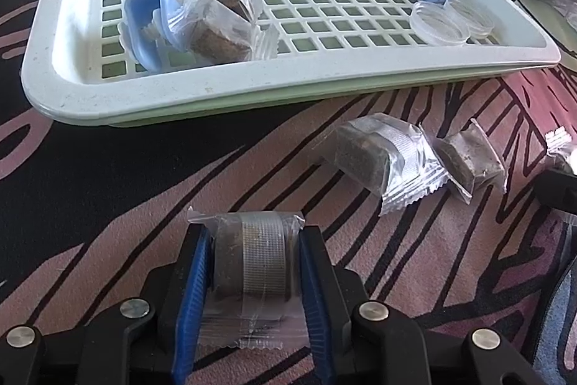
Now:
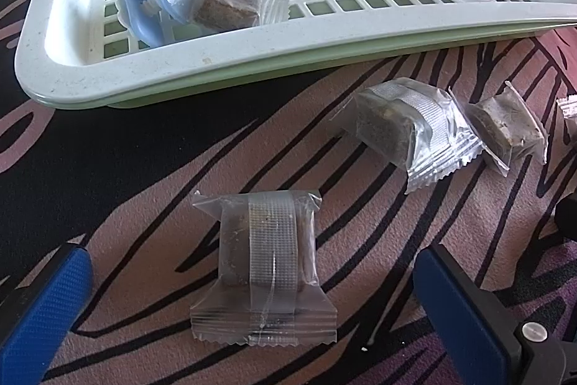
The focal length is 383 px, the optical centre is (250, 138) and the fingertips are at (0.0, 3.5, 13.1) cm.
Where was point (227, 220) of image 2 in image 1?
[223, 236]
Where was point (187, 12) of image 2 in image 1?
[186, 41]
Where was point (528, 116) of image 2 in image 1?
[491, 150]
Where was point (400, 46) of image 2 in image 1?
[377, 84]
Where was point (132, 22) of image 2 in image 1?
[134, 46]
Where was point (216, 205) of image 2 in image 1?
[212, 223]
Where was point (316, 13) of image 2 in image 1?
[301, 49]
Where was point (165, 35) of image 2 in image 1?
[162, 60]
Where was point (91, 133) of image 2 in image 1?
[88, 148]
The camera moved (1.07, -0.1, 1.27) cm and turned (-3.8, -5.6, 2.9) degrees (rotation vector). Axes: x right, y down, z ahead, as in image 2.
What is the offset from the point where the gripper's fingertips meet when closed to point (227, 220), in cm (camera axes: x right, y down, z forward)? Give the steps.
Match in image 1: (223, 236)
Lens distortion: small
Corrected for the turn = (223, 236) rotated by (3.8, 5.6, -2.9) degrees = (265, 209)
Shift in x = 265 − 227 = 38 px
Pixels from centre = 265 − 250 = 15 px
Depth = (focal length × move right − pixels from centre × move ahead) / shift = (383 × 1.07 − 15 × 1.27) / 38 = (409.81 − 19.05) / 38 = 390.76 / 38 = 10.3 cm
Right of the camera = (x − centre x) × depth / focal length = (227 − 250) × 10.3 / 383 = -0.6 cm
Down from the camera = (y − centre y) × depth / focal length = (220 − 138) × 10.3 / 383 = 2.2 cm
Offset = (right, down, depth) − fingertips = (-0.6, 2.2, 10.3) − (0.0, 3.5, 13.1) = (-0.6, -1.3, -2.8) cm
Between the fingers? no
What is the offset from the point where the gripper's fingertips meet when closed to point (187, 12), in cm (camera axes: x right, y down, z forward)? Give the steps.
Match in image 1: (186, 41)
Lens distortion: small
Corrected for the turn = (186, 41) rotated by (3.8, 5.6, -2.9) degrees = (218, 17)
Shift in x = 218 − 187 = 31 px
Pixels from centre = 218 − 250 = -32 px
Depth = (focal length × move right − pixels from centre × move ahead) / shift = (383 × 1.07 − (-32) × 1.27) / 31 = (409.81 − (-40.64)) / 31 = 450.45 / 31 = 14.5 cm
Right of the camera ≈ -2.5 cm
Down from the camera ≈ -5.0 cm
Offset = (right, down, depth) − fingertips = (-2.5, -5.0, 14.5) − (0.0, 3.5, 13.1) = (-2.5, -8.5, 1.4) cm
Between the fingers? no
